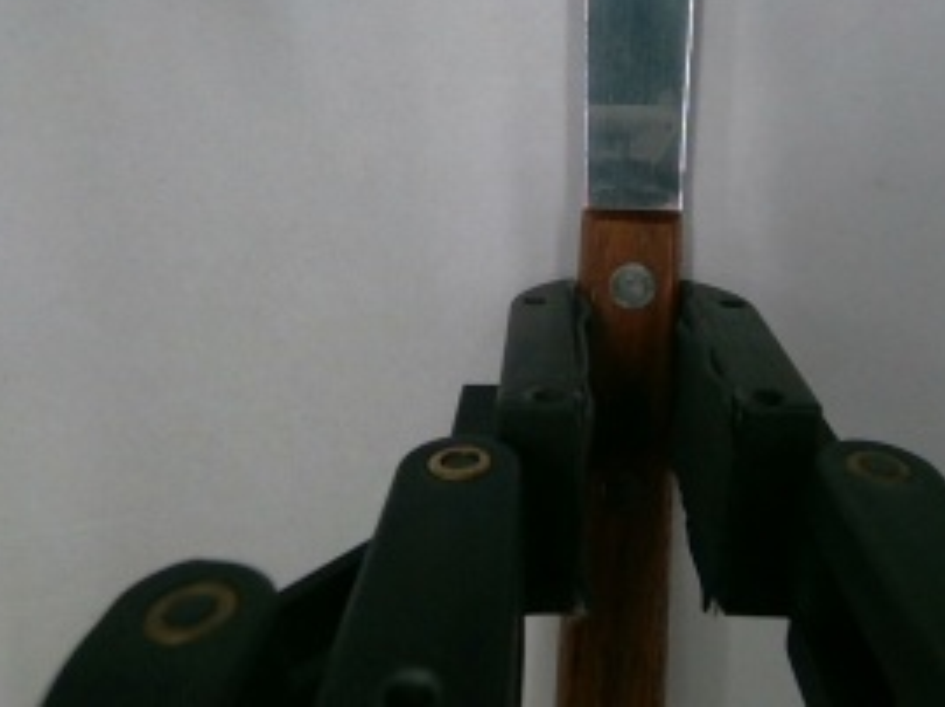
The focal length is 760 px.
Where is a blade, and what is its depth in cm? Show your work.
Position in the image: (628, 85)
Edges: (591, 37), (692, 39)
Size in the image = sqrt((692 - 591)**2 + (39 - 37)**2) = 101 px
Real size ~ 1.2 cm
Distance = focal length * real size / size in the image = 760 * 1.2 / 101 = 9.0 cm
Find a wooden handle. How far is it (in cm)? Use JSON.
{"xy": [614, 638], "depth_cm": 9.1}
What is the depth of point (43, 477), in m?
0.105
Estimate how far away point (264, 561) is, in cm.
10.8
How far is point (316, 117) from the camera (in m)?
0.102
